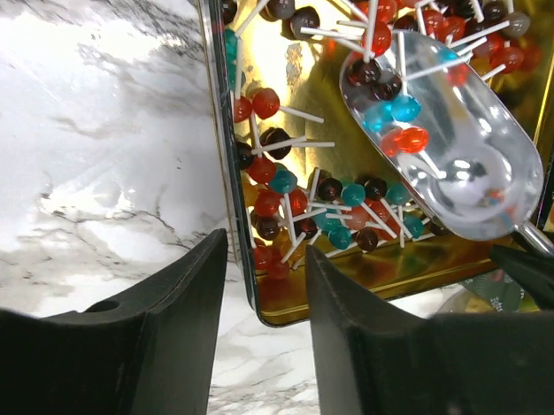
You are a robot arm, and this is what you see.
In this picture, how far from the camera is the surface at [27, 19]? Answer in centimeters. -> About 14.5 cm
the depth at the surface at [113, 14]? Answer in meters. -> About 0.153 m
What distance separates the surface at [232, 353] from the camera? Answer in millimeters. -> About 237 mm
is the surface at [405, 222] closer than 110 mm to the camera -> No
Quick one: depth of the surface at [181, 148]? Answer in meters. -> About 0.181 m
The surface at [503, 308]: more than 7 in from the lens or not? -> Yes
